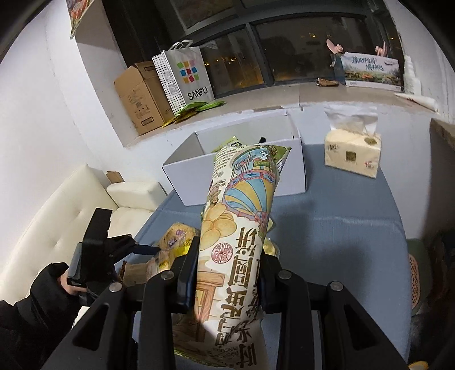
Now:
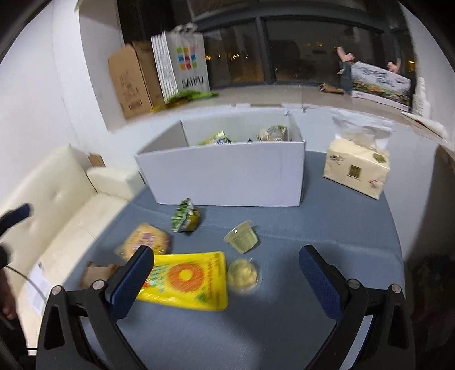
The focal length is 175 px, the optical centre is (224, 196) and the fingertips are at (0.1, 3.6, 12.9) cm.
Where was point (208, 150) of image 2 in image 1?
[224, 154]
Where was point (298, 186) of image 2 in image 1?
[302, 176]
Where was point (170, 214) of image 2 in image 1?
[197, 212]
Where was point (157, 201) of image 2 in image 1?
[184, 203]
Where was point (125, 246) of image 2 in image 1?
[161, 242]
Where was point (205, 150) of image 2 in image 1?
[222, 154]
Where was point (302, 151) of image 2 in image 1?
[299, 146]
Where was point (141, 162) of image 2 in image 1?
[166, 171]
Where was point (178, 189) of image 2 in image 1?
[201, 191]
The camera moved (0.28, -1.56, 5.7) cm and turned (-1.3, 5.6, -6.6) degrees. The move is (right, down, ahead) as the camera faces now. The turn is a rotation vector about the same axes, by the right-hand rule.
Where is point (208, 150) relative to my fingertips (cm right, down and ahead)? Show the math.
Match in image 1: (224, 154)
Lens distortion: small
Without the rotation = (224, 154) rotated by (1.3, -5.6, 6.6) degrees = (212, 149)
Disparity in x = 212 - 208 = 4 px, too small to triangulate
Depth ≈ 24.5 cm
Right of the camera ≈ -2.2 cm
Down from the camera ≈ -6.7 cm
From the fingertips = (right, down, depth) - fingertips = (-2.2, -6.7, 24.5) - (0.1, 3.6, 12.9) = (-2.3, -10.3, 11.6) cm
Between the fingers? no
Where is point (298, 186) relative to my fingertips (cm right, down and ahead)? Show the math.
Match in image 1: (302, 176)
Lens distortion: too large to triangulate
Depth ≈ 25.3 cm
Right of the camera ≈ 11.5 cm
Down from the camera ≈ -1.6 cm
From the fingertips = (right, down, depth) - fingertips = (11.5, -1.6, 25.3) - (0.1, 3.6, 12.9) = (11.4, -5.2, 12.4) cm
Between the fingers? no
